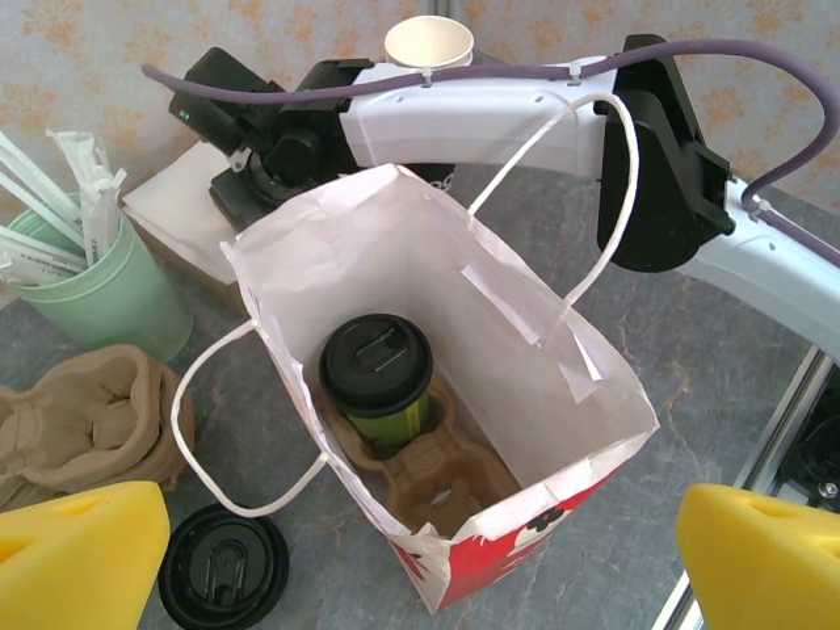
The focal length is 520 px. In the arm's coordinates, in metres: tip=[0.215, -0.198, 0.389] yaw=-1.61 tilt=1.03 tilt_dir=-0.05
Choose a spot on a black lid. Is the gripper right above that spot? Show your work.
Black lid: at (377, 357)
Spot straight below the gripper: (418, 620)
Offset right in the picture ≈ -0.031 m
Offset up in the picture ≈ 0.168 m
Picture right, in the arm's axes = (cos(yaw), sin(yaw)) = (cos(-1.61), sin(-1.61)) = (-0.039, -0.999)
Picture up, in the arm's axes = (-sin(yaw), cos(yaw)) = (0.999, -0.039)
Move = offset right × picture right + offset up × picture up = -0.031 × (-0.039, -0.999) + 0.168 × (0.999, -0.039) = (0.169, 0.024) m
New position = tip + move = (0.215, -0.198) + (0.169, 0.024) = (0.384, -0.174) m
Distance to move = √(0.169² + 0.024²) = 0.171 m
Lined up (within 0.02 m)? 0.171 ≥ 0.02, so no
